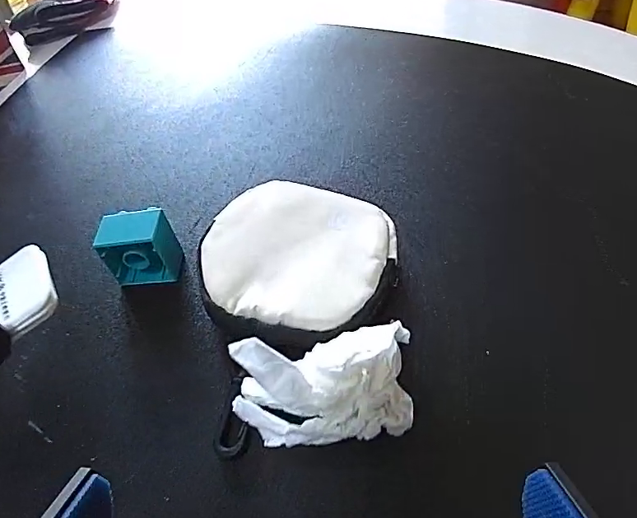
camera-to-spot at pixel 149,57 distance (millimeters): 384
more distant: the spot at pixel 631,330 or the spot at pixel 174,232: spot at pixel 174,232
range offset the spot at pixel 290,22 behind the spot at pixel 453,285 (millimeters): 172
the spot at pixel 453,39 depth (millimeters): 338
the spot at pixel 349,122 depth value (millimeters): 286
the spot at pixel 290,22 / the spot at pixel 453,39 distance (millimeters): 131
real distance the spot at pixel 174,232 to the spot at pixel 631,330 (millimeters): 220
